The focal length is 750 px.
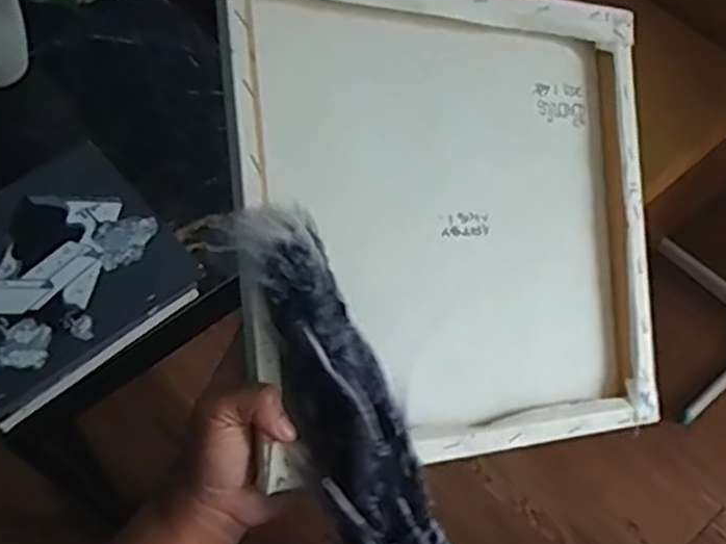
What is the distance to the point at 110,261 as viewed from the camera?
3.302 ft

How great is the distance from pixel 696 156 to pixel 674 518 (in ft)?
2.211

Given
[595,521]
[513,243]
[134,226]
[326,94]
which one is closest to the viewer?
[326,94]

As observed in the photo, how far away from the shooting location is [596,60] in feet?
1.829

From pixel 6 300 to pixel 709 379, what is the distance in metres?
1.306

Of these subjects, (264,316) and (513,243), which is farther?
(513,243)

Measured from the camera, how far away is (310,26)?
447 mm

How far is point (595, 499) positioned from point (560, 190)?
41.92 inches

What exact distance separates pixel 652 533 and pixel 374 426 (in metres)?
1.208

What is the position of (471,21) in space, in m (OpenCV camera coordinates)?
(0.071, -0.164, 0.498)

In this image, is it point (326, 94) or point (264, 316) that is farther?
point (326, 94)

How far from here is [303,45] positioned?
445 mm

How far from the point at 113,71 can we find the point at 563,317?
1.162m

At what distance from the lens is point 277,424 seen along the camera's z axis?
39.9 centimetres

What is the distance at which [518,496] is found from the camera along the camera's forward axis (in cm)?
143.2

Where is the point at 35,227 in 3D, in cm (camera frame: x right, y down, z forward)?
(-45.2, -6.0, 104.1)

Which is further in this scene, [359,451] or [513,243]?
[513,243]

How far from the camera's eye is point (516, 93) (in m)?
0.523

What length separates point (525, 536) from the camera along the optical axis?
1.353 metres

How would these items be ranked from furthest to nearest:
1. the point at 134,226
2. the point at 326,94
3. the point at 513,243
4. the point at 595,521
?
the point at 595,521, the point at 134,226, the point at 513,243, the point at 326,94

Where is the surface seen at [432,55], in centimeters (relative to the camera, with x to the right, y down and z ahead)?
(4.4, -13.7, 48.4)

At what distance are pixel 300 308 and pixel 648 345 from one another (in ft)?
0.903

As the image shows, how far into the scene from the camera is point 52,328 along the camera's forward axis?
0.951 metres
